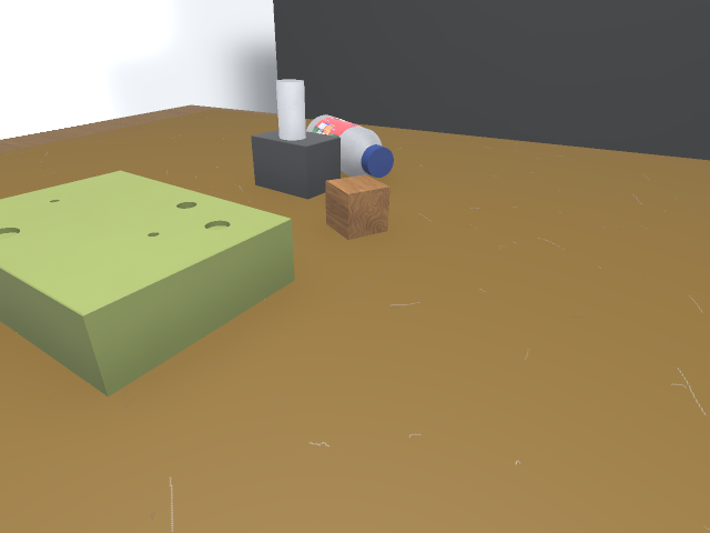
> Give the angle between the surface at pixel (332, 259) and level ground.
0 degrees
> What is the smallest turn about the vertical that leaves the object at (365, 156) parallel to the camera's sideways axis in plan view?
61 degrees
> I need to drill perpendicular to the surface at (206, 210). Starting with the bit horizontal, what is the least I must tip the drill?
90 degrees
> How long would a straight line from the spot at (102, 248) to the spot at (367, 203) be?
0.180 meters
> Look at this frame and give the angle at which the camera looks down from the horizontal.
28 degrees
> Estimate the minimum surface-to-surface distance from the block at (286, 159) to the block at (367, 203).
0.061 meters
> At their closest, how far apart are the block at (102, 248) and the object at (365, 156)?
0.180 meters
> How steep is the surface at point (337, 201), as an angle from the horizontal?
90 degrees
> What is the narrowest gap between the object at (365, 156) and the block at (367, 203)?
0.070 meters
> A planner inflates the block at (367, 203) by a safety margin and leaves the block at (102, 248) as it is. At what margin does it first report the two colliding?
0.071 meters
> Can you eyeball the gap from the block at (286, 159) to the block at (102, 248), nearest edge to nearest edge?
0.125 meters
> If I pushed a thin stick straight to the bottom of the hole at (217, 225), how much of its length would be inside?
0.003 meters
